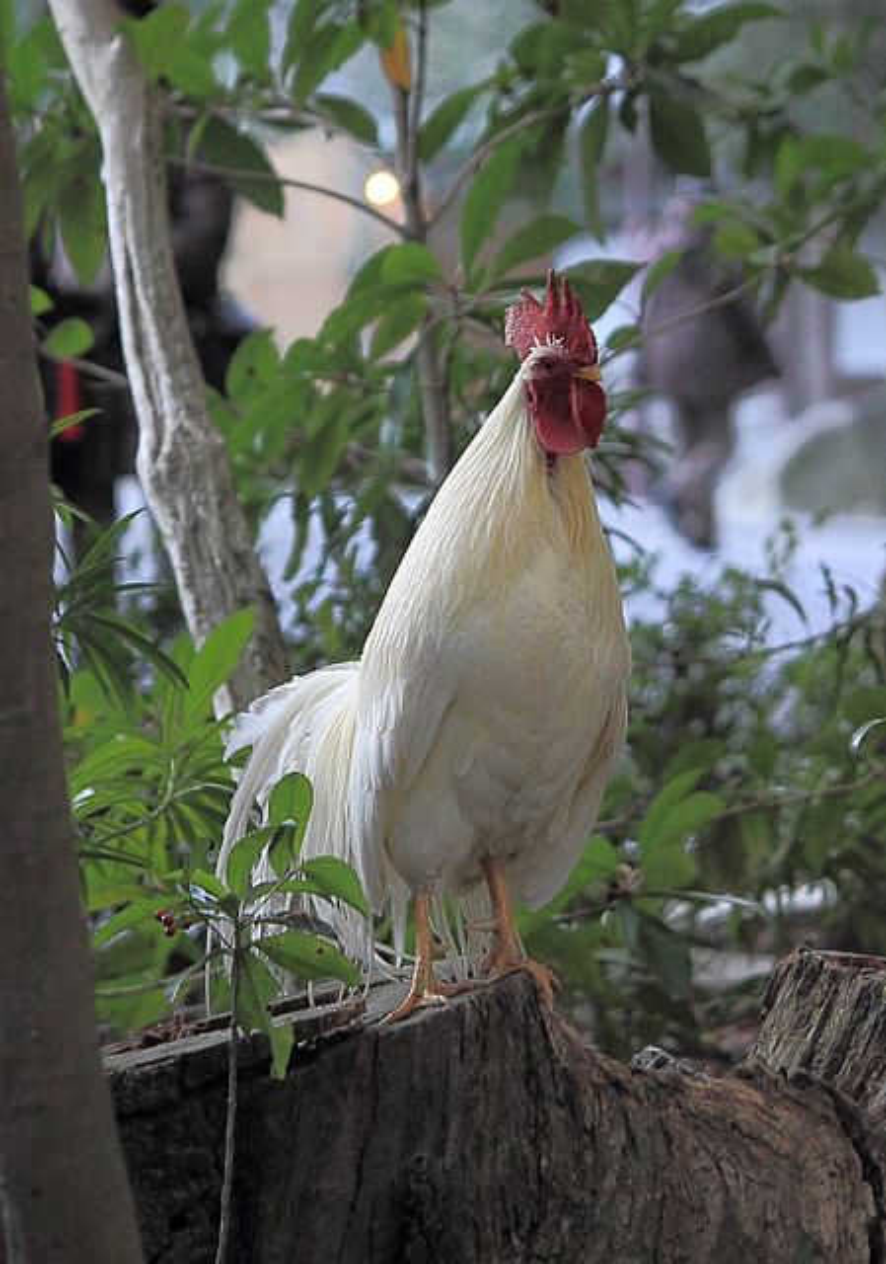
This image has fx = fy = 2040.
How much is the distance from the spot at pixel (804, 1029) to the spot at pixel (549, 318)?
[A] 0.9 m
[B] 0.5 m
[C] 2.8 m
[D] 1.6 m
B
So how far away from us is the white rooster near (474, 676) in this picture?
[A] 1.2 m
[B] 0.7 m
A
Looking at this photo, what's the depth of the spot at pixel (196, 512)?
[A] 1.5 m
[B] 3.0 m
A
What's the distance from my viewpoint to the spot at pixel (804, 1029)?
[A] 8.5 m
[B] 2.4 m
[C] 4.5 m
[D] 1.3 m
D
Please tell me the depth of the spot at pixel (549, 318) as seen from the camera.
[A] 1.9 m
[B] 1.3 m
B
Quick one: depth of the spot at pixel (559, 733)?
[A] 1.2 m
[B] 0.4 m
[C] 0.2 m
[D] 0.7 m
A
